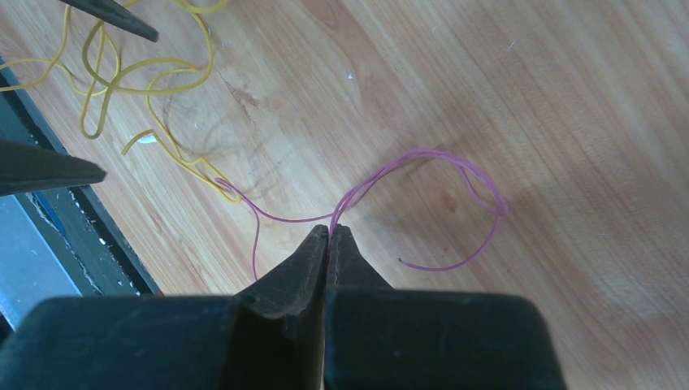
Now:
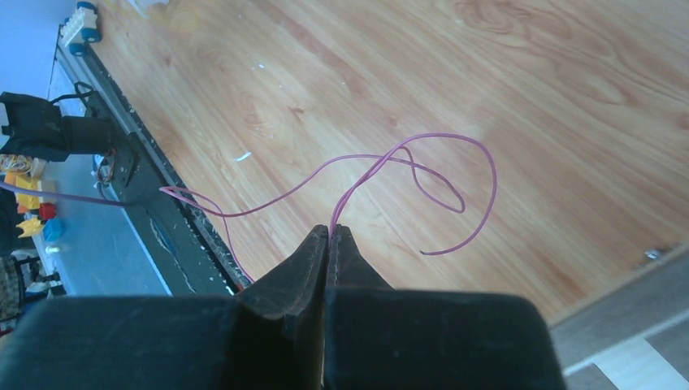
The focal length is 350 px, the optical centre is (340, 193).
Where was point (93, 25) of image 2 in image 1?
out of view
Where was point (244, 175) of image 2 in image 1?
[151, 167]
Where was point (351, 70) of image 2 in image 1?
[372, 52]
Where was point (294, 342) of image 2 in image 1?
on the gripper
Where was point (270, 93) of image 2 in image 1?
[189, 40]
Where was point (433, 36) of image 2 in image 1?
[627, 40]
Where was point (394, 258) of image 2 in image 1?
hidden
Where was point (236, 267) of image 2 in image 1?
[152, 283]
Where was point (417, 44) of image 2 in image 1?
[567, 47]
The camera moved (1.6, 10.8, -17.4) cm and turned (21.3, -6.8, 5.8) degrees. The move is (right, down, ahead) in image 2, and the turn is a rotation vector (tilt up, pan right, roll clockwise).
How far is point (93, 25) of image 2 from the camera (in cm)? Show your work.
In image 1: out of view, so can't triangulate
Estimated depth ≈ 59.6 cm
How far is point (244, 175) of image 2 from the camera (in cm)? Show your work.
In image 1: (151, 167)
Lens distortion: small
Without the rotation = (151, 167) rotated by (-21.3, 6.8, -5.8) degrees = (199, 316)
Parallax in y = 316 − 175 = 141 px
Pixels from centre = 316 − 193 = 123 px
Depth = (focal length × move down − pixels from centre × move ahead) ÷ parallax = (350 × 10.8 − 123 × (-17.4)) ÷ 141 = (3780 − (-2140.2)) ÷ 141 = 5920.2 ÷ 141 = 42.0 cm
